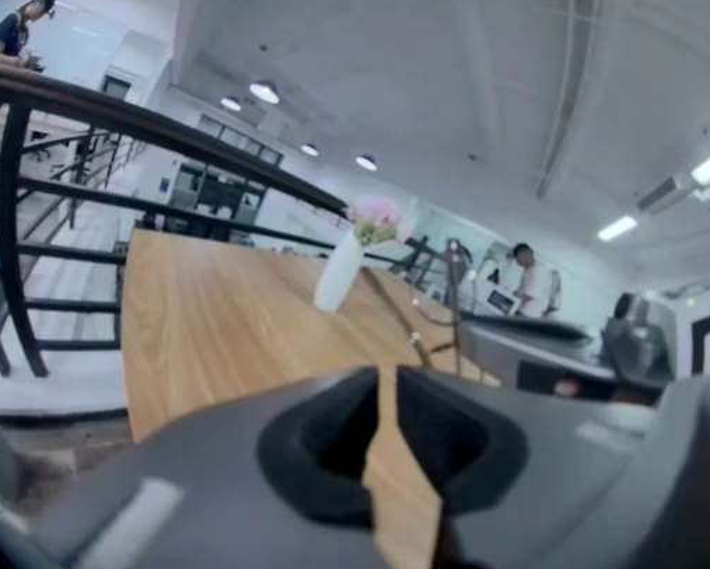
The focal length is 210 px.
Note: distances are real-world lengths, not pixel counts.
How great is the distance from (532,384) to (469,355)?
0.045 meters

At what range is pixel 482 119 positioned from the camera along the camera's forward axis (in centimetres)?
252.9

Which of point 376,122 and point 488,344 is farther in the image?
point 376,122

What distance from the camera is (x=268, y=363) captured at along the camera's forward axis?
0.296 m

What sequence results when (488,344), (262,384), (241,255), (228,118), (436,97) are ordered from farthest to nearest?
(228,118) → (436,97) → (241,255) → (262,384) → (488,344)

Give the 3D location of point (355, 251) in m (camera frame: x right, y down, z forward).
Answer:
(-0.001, -0.073, 0.467)

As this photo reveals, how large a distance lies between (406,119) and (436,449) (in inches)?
194.08

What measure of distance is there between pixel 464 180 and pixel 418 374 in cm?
532.8

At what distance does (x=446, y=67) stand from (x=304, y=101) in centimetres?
346.7

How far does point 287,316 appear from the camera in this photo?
1.384 feet

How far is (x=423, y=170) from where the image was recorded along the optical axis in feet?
14.928

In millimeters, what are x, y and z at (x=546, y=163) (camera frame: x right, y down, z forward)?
(3293, -2066, 2398)

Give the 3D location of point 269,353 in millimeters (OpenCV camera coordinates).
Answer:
(-131, 106, 314)

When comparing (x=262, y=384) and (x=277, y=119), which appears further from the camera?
(x=277, y=119)

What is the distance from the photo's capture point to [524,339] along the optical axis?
98 mm

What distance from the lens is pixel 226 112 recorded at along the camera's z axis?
4069 mm

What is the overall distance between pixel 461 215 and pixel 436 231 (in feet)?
2.618

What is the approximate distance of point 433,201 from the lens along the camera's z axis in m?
4.679

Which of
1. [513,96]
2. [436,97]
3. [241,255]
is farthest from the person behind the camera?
[436,97]

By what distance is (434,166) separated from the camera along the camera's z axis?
4.379 m

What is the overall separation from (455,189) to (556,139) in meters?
2.558

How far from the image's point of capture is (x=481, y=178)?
3906mm
